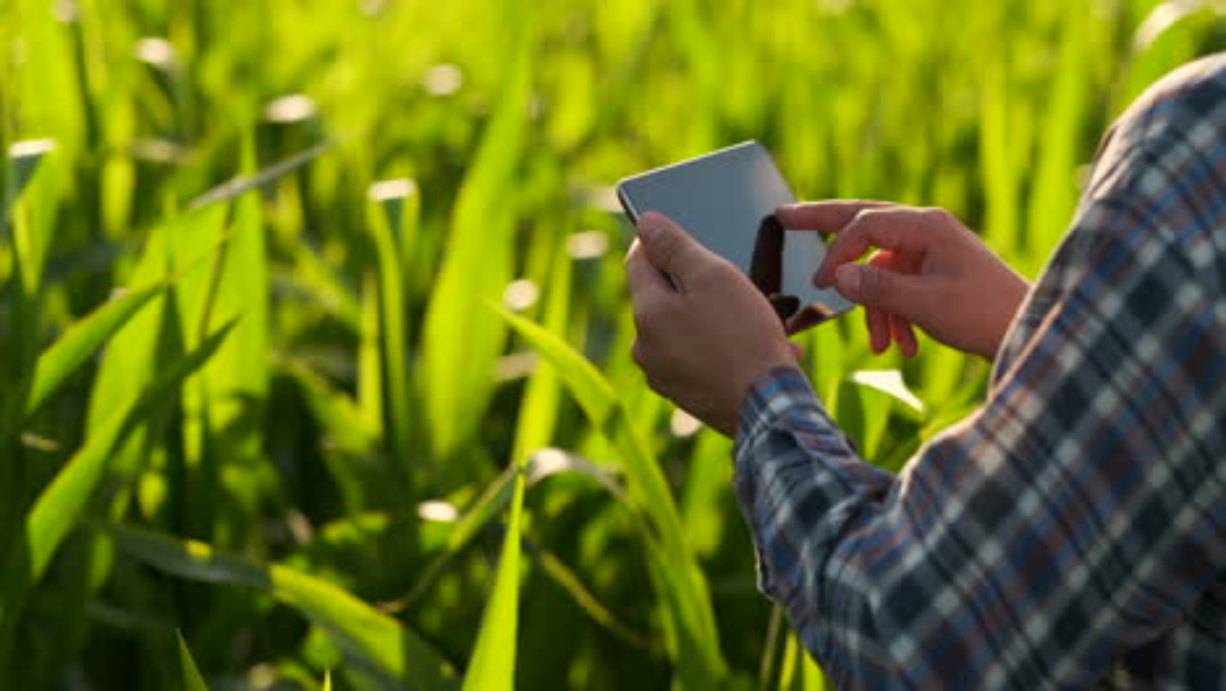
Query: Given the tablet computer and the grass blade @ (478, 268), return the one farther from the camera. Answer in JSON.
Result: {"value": "grass blade"}
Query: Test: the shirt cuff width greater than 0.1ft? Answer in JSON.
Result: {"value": true}
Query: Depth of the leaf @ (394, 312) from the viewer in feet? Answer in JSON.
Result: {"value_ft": 9.2}
